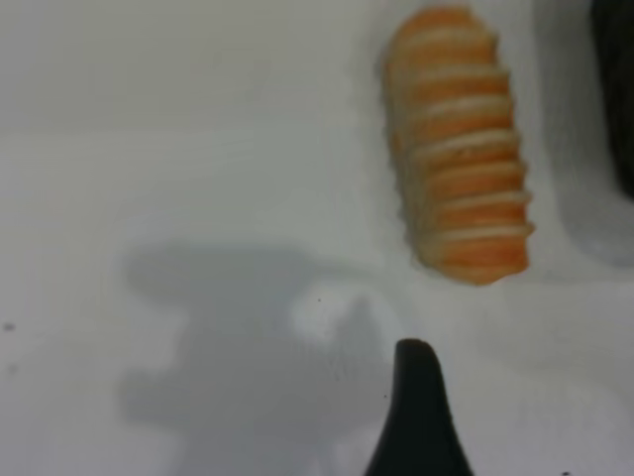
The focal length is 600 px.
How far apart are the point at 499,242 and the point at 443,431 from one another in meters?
0.220

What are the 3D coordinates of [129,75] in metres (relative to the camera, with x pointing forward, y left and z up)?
(0.323, 0.103, 0.089)

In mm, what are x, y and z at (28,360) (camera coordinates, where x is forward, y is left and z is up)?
(299, 144, -56)

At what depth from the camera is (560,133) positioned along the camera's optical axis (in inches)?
13.97

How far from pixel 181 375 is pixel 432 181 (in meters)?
0.160

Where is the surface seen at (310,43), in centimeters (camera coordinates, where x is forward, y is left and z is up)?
(34.0, 0.7, 11.3)

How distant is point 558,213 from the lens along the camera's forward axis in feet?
1.142

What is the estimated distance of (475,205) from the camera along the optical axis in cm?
29.7

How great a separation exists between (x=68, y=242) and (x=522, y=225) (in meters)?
0.228

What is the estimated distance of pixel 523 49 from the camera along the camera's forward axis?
35.8 cm

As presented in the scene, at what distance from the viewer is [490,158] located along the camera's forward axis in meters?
0.303

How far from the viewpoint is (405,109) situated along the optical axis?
1.040 feet

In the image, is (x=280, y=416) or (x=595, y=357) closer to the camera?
(x=280, y=416)

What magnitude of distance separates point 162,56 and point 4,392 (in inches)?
7.39

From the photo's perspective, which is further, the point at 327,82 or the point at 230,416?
the point at 327,82

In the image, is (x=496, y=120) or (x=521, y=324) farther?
(x=521, y=324)

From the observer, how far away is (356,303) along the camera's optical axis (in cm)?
32.5

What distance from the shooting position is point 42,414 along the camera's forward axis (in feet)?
0.974

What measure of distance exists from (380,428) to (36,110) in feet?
0.795

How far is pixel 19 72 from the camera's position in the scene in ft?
1.034

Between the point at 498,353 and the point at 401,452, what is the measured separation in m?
0.261
